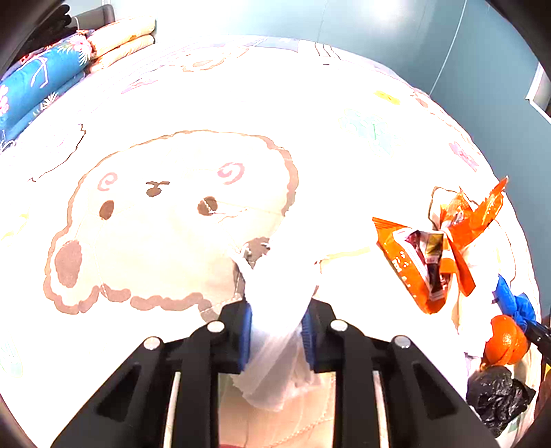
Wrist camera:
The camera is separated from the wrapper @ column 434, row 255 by 12.6 centimeters.
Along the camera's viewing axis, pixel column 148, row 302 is 10.7 centimeters out.
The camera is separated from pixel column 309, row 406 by 8.6 centimeters.
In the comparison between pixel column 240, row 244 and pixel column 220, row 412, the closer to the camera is pixel column 220, row 412.
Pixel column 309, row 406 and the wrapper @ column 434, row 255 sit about 13.4 centimeters from each other.
